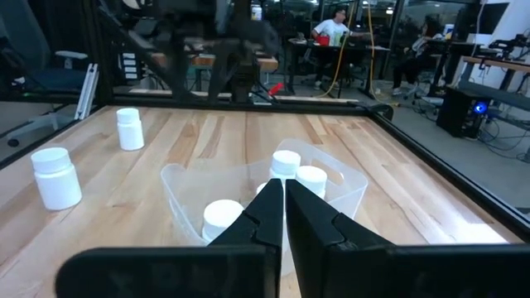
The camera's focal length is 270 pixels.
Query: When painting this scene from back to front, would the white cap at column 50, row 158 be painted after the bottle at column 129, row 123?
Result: yes
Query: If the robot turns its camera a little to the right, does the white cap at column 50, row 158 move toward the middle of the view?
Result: no
